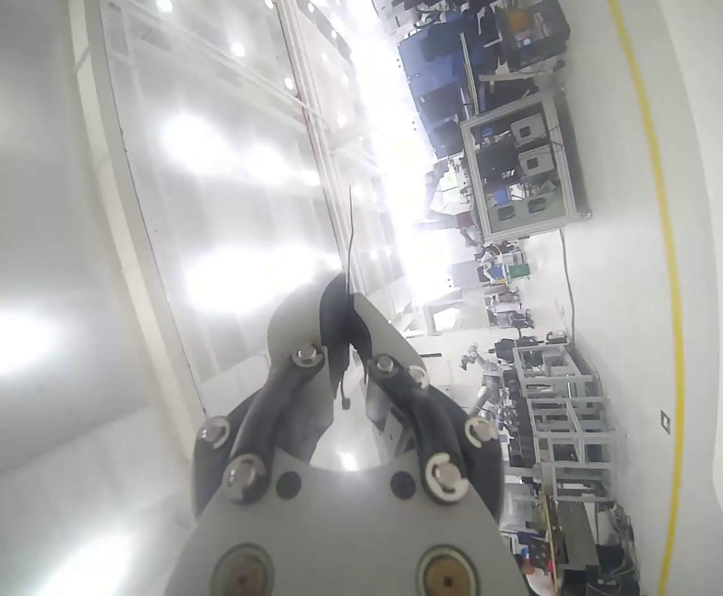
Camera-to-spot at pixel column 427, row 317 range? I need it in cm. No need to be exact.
approx. 674 cm

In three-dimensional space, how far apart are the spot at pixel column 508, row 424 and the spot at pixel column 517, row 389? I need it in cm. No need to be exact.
approx. 52 cm

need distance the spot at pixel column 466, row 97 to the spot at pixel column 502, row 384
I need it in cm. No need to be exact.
approx. 360 cm

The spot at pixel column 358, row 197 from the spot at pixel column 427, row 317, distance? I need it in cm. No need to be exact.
approx. 344 cm

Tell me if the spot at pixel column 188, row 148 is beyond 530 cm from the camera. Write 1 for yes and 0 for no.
0

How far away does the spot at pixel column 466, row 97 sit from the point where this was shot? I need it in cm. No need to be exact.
approx. 267 cm

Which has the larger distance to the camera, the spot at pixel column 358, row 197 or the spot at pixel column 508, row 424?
the spot at pixel column 358, row 197

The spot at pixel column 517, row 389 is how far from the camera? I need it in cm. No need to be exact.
approx. 349 cm

